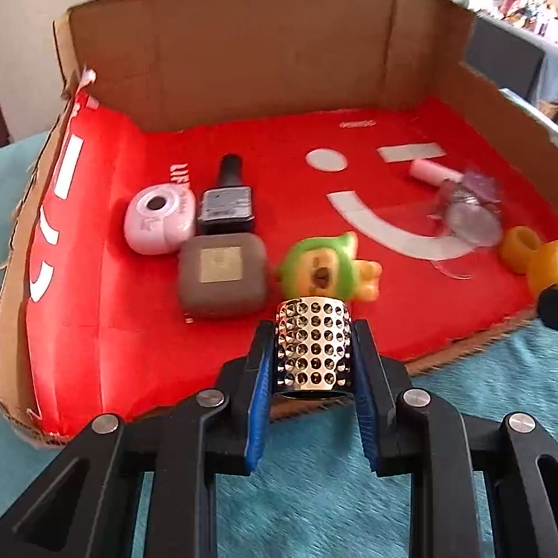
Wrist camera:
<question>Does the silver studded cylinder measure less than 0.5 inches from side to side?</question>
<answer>No.</answer>
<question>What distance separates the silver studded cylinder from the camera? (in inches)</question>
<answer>4.2</answer>
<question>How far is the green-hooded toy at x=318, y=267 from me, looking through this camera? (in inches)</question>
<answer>6.6</answer>
